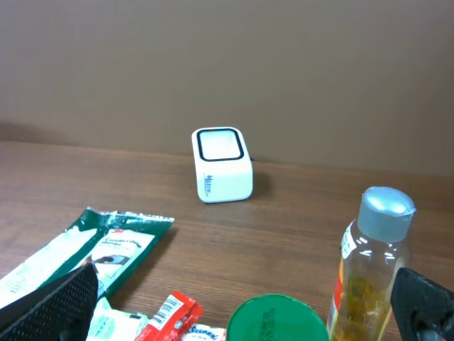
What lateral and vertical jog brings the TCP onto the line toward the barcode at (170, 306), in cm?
left 6.4; down 14.3
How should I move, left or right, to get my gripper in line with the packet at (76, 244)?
left
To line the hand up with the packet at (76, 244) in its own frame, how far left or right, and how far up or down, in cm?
left 20.8; down 16.7
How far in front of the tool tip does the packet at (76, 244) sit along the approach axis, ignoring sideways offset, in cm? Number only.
22.8
